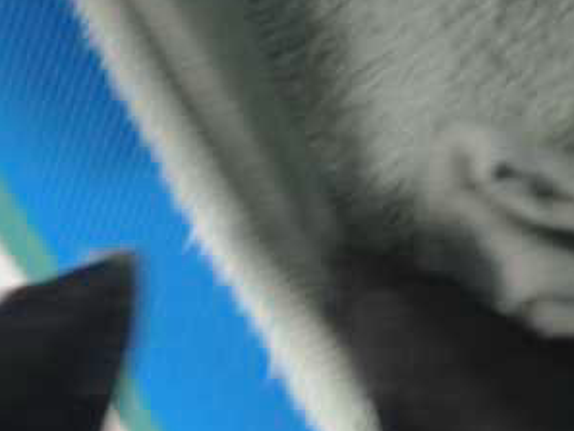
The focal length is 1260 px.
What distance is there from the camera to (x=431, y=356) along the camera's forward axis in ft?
0.394

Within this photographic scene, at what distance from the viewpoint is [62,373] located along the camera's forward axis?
0.394ft

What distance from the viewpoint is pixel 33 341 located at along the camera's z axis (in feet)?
0.382

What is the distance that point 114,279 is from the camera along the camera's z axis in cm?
14.5

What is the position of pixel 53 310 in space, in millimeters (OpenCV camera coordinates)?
(-24, 10, 128)

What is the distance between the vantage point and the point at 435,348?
11.9 centimetres

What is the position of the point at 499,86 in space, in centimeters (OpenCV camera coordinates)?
(2.4, -1.4, 14.1)

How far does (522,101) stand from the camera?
0.140 metres

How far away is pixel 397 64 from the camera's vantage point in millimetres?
145

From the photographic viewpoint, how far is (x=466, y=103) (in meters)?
0.143

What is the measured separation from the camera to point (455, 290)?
13.7cm
